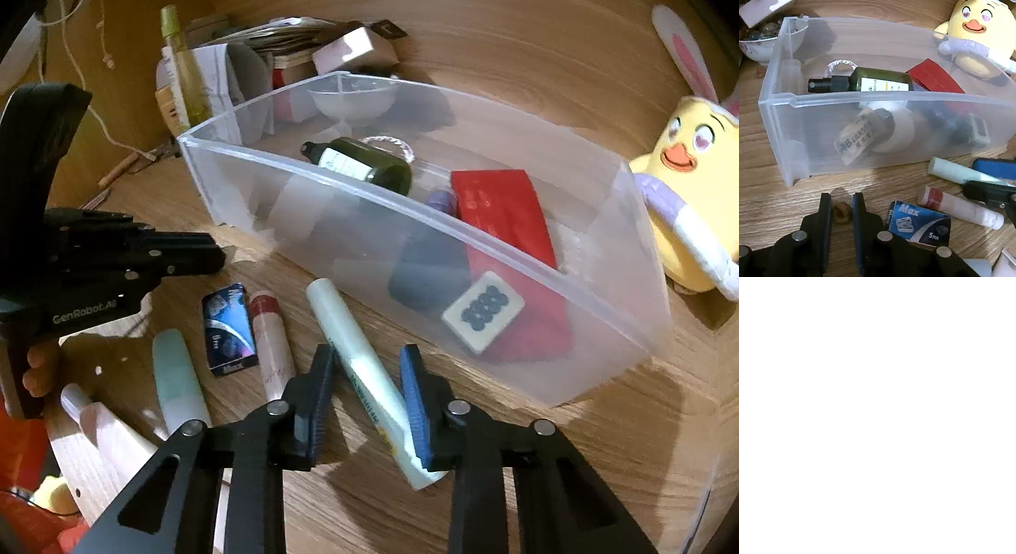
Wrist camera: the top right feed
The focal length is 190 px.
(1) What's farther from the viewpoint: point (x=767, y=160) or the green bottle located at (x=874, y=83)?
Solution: The green bottle located at (x=874, y=83).
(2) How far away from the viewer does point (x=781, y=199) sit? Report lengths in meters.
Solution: 0.116m.
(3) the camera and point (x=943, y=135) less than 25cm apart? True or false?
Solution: True.
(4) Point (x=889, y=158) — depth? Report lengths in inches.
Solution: 5.7in.
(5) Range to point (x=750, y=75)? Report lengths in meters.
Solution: 0.206m.
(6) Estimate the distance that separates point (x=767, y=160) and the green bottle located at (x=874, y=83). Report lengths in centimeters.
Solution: 10.9cm.
